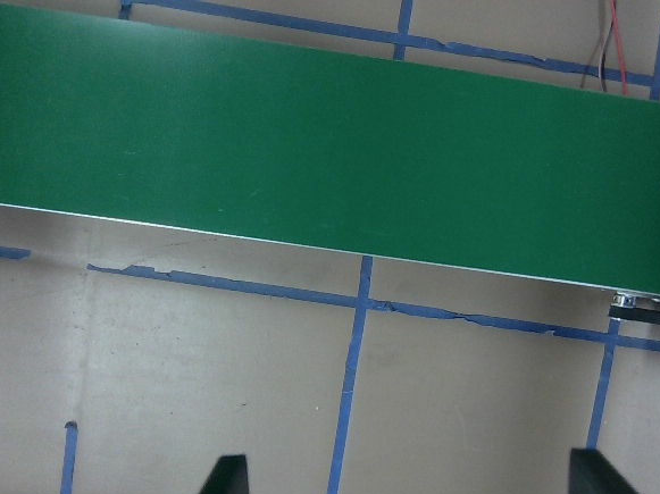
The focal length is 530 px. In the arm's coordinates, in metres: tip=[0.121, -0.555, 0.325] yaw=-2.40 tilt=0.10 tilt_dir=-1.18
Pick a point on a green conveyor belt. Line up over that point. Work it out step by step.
Green conveyor belt: at (138, 122)
Where the gripper would land: (367, 329)
Gap right in the image ~ -0.173 m
Gap up in the image ~ 0.174 m
Image right, in the arm's axes = (cos(yaw), sin(yaw)) = (cos(-2.40), sin(-2.40)) = (-0.737, -0.675)
Image up, in the arm's axes = (-sin(yaw), cos(yaw)) = (0.675, -0.737)
Move = gap right * image right + gap up * image up = -0.173 * (-0.737, -0.675) + 0.174 * (0.675, -0.737) = (0.245, -0.011) m
New position = tip + move = (0.121, -0.555) + (0.245, -0.011) = (0.366, -0.566) m
Distance to move = sqrt(0.245**2 + (-0.011)**2) = 0.245 m
Lined up already (within 0.02 m)? 0.245 >= 0.02, so no
